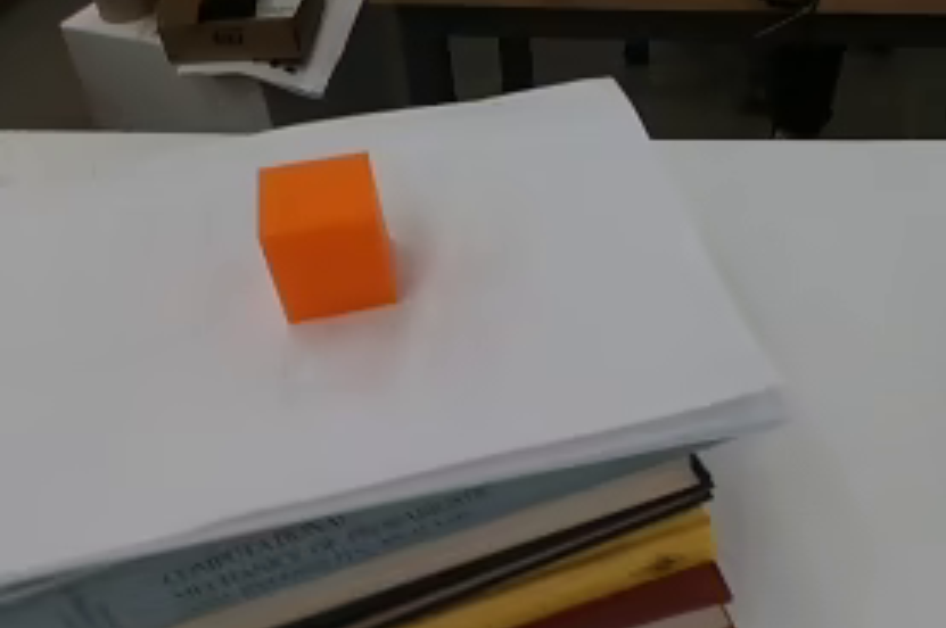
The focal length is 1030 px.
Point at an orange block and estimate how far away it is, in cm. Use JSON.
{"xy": [326, 237], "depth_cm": 35.0}
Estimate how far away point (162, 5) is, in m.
1.357
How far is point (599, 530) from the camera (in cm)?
37.9
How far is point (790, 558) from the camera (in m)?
0.479
